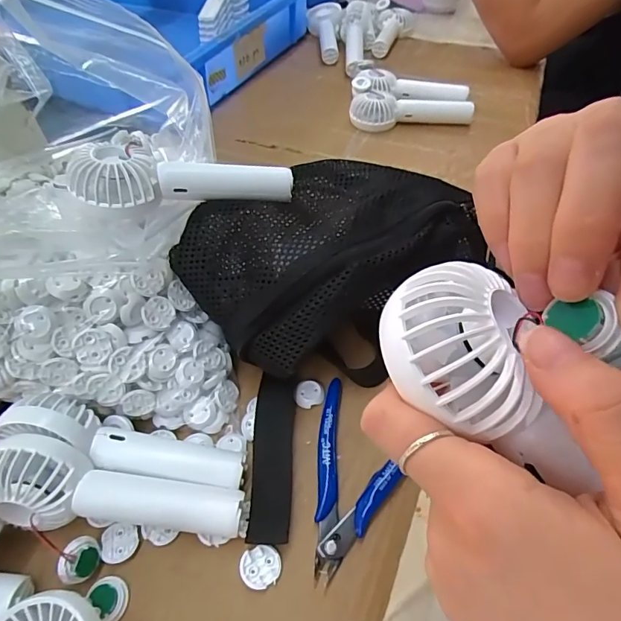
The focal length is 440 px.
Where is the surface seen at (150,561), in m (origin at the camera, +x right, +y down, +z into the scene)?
(-0.091, 0.143, 0.254)

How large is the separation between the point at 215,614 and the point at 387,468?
123 millimetres

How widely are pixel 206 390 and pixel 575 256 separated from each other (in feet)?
0.785

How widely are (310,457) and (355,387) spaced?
0.059 m

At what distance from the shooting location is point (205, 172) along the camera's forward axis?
0.986ft

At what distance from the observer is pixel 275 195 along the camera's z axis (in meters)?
0.313

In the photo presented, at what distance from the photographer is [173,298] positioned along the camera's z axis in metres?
0.296

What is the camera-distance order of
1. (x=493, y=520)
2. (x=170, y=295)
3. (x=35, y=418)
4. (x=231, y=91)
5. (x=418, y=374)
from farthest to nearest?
1. (x=231, y=91)
2. (x=170, y=295)
3. (x=35, y=418)
4. (x=418, y=374)
5. (x=493, y=520)

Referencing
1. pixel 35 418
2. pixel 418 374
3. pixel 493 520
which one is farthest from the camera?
pixel 35 418

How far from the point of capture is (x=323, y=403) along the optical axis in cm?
31.0

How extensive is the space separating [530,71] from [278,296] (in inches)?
23.16

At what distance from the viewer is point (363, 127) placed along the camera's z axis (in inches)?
21.04

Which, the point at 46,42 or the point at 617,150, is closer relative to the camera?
the point at 617,150

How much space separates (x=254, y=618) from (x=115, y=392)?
149mm

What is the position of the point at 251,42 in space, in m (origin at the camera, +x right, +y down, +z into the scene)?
(-0.078, -0.354, 0.584)

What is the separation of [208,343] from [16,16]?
9.81 inches

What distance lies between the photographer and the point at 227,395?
0.306 meters

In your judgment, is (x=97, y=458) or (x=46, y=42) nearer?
(x=97, y=458)

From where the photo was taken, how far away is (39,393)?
0.269 metres

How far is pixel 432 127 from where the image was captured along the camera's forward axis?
0.541m

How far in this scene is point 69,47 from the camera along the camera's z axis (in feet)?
1.016

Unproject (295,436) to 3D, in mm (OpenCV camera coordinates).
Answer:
(-10, 85, 301)

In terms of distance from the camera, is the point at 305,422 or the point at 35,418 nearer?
the point at 35,418
